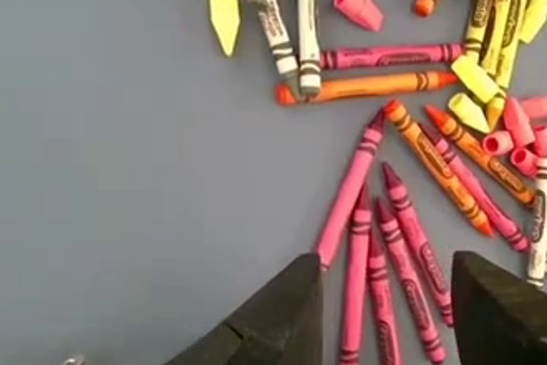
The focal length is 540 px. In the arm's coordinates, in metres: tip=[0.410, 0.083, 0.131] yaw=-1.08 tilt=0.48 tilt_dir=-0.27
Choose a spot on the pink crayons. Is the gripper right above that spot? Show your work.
Pink crayons: at (378, 272)
Spot straight below the gripper: (253, 231)
Error right in the picture ≈ 0.059 m
Error up in the picture ≈ -0.021 m
Picture right, in the arm's axes = (cos(yaw), sin(yaw)) = (cos(-1.08), sin(-1.08)) = (0.471, -0.882)
Picture up, in the arm's axes = (-sin(yaw), cos(yaw)) = (0.882, 0.471)
Move = error right × picture right + error up × picture up = 0.059 × (0.471, -0.882) + (-0.021) × (0.882, 0.471) = (0.009, -0.062) m
Target = tip + move = (0.410, 0.083) + (0.009, -0.062) = (0.419, 0.021) m
Distance to move = √(0.009² + (-0.062)²) = 0.063 m
Lined up (within 0.02 m)? 0.063 ≥ 0.02, so no
